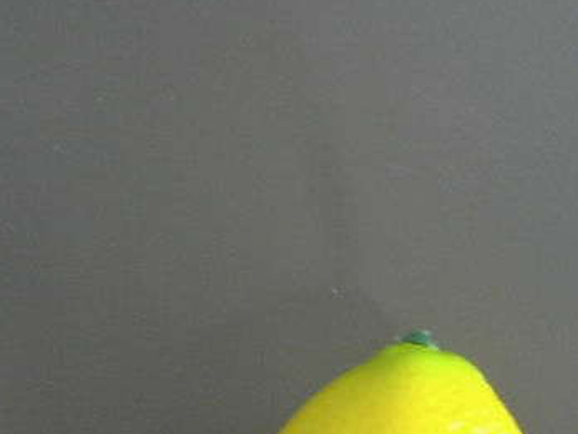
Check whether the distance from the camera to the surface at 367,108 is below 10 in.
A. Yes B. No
A. Yes

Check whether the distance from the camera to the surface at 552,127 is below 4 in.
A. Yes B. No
B. No

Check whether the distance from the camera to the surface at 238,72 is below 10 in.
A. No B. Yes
B. Yes

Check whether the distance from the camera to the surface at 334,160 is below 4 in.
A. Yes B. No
B. No

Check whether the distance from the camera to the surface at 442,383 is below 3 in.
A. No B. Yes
A. No

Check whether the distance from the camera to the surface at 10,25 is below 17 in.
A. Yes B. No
A. Yes

